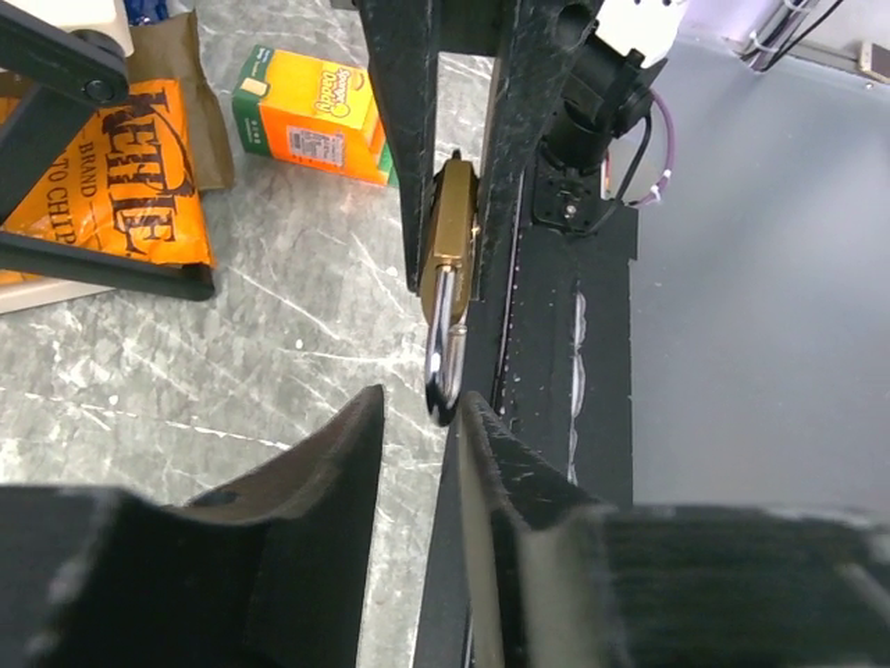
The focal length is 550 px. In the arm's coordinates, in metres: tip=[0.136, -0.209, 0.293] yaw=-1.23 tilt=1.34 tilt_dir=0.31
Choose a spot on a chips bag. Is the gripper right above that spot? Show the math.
Chips bag: at (118, 195)
Where the gripper would land: (421, 402)
Offset right in the image: about -0.209 m
Offset up in the image: about 0.215 m
Image right, in the arm's axes = (cos(yaw), sin(yaw)) = (cos(-1.23), sin(-1.23)) = (0.334, -0.942)
Image up, in the arm's axes = (-sin(yaw), cos(yaw)) = (0.942, 0.334)
Move = offset right * image right + offset up * image up = -0.209 * (0.334, -0.942) + 0.215 * (0.942, 0.334) = (0.133, 0.269) m
Target = tip + move = (0.136, -0.209) + (0.133, 0.269) = (0.269, 0.060) m
Length of the move = sqrt(0.133^2 + 0.269^2) = 0.300 m
Lined up (within 0.02 m)? 0.300 >= 0.02, so no
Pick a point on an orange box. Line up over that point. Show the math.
Orange box: at (303, 110)
Where the gripper would land: (421, 402)
Offset right in the image: about -0.090 m
Offset up in the image: about 0.329 m
Image right, in the arm's axes = (cos(yaw), sin(yaw)) = (cos(-1.23), sin(-1.23)) = (0.334, -0.942)
Image up, in the arm's axes = (-sin(yaw), cos(yaw)) = (0.942, 0.334)
Move = offset right * image right + offset up * image up = -0.090 * (0.334, -0.942) + 0.329 * (0.942, 0.334) = (0.280, 0.195) m
Target = tip + move = (0.136, -0.209) + (0.280, 0.195) = (0.416, -0.014) m
Length of the move = sqrt(0.280^2 + 0.195^2) = 0.341 m
Lined up before the move (within 0.02 m)? 0.341 >= 0.02, so no
